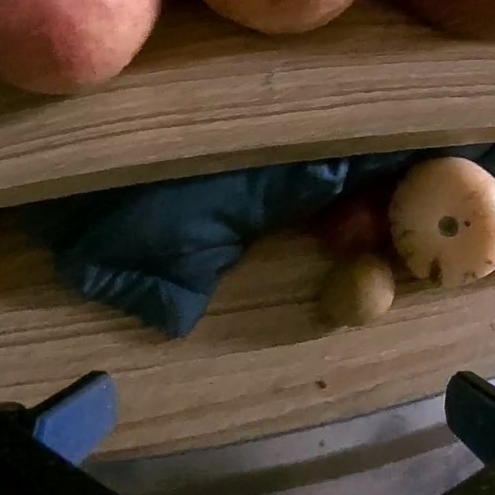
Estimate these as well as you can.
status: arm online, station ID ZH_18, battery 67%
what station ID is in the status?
ZH_18
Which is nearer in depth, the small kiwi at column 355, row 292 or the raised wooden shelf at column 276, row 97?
the raised wooden shelf
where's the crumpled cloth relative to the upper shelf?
It's on the lower wooden surface, partly under the upper shelf.
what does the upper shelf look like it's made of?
It looks like wood, or something with a wood-grain finish.
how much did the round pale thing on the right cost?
Can't tell its price from the photo.
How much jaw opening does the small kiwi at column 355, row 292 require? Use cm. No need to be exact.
3 cm
